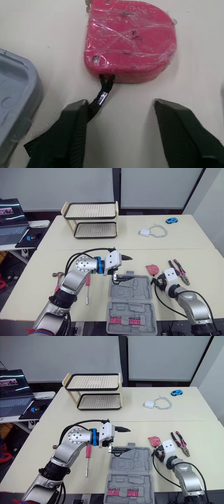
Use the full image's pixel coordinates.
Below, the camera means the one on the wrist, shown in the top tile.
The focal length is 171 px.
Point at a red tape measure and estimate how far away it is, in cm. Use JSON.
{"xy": [130, 41], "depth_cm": 10.4}
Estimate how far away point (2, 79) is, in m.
0.104
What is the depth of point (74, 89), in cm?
10.8
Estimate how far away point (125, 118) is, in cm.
10.1
